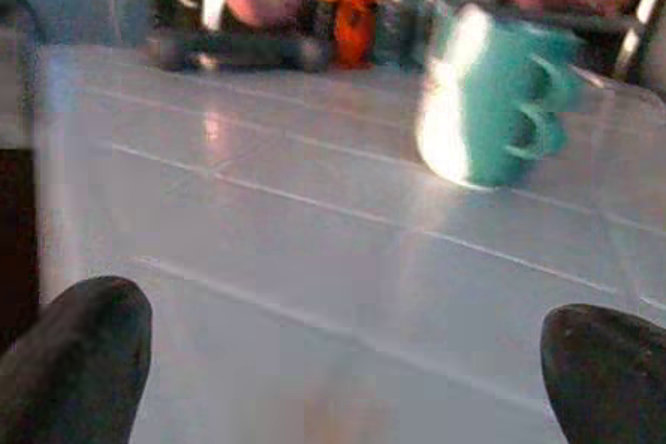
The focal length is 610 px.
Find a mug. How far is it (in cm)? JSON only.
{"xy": [493, 93], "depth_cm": 32.2}
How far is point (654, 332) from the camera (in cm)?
8.3
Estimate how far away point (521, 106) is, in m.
0.32
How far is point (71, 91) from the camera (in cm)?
48.4
